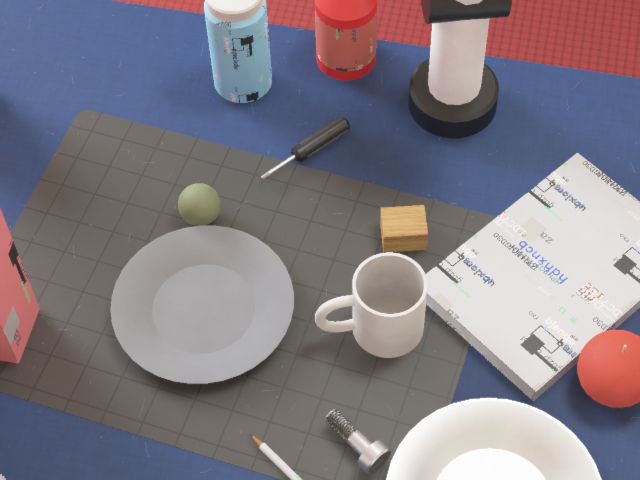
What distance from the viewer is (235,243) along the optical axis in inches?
51.15

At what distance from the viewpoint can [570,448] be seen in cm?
116.6

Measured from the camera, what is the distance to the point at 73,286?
129.1cm

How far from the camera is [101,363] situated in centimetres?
124.4

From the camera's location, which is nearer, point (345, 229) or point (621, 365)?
point (621, 365)

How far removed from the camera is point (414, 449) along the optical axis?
1170 mm

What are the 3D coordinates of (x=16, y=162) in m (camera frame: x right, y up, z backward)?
(-0.318, 0.081, -1.377)

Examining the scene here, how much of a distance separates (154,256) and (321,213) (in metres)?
0.174

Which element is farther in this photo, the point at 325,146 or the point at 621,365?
the point at 325,146

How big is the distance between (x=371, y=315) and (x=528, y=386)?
16.1 centimetres

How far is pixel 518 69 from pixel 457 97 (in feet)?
0.382

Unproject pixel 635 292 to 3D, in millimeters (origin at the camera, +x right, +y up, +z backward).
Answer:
(300, -50, -1250)

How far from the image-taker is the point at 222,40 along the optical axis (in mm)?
1329

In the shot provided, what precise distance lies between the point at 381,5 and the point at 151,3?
458 millimetres

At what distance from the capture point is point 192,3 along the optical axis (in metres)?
2.623

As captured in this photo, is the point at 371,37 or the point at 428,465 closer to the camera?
the point at 428,465

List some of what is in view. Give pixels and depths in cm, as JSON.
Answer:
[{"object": "book", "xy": [544, 276], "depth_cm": 126.2}, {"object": "screwdriver", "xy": [315, 142], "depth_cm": 136.0}]

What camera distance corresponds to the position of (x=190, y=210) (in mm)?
1296
